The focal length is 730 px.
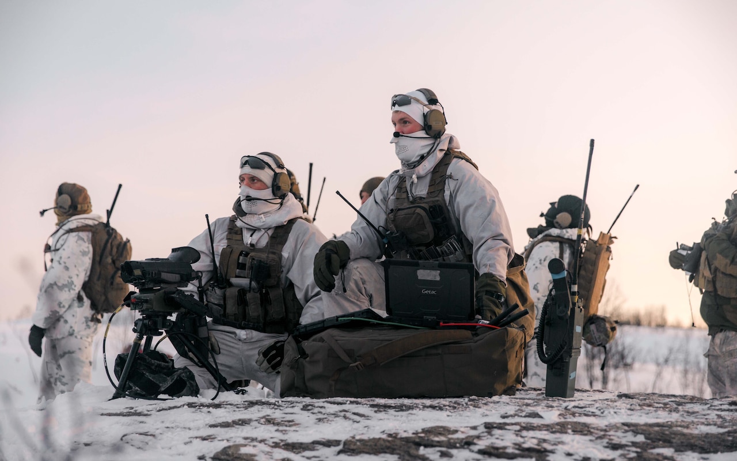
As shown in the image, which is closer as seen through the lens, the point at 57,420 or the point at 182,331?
the point at 57,420

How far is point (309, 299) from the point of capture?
526cm

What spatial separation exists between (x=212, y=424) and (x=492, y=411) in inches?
42.9

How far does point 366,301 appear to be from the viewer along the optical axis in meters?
4.88

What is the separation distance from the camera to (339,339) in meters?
3.65

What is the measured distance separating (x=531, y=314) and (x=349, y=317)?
1.16 m

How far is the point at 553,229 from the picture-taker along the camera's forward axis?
7066 mm

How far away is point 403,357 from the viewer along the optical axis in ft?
11.6

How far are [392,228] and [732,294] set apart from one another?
324cm

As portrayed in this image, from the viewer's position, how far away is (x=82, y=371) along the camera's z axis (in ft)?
24.9

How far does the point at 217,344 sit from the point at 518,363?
2.30 meters

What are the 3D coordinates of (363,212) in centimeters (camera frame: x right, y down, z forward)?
(-3, -13, 514)

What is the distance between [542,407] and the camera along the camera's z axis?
9.80 ft

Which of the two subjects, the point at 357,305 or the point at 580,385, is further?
the point at 580,385

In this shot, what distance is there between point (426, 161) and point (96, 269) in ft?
15.6

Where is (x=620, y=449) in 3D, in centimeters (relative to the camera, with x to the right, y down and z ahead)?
(78, 67, 224)

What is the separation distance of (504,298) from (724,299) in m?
3.23

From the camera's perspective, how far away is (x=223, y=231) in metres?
5.71

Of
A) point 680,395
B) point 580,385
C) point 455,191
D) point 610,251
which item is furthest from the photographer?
point 580,385

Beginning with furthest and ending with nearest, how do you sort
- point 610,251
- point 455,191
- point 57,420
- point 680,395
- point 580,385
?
point 580,385, point 610,251, point 455,191, point 680,395, point 57,420

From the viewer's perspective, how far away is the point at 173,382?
3.94 meters

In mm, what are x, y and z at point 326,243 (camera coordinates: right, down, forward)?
(-271, 84, 4719)

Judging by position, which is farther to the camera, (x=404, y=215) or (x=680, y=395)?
(x=404, y=215)
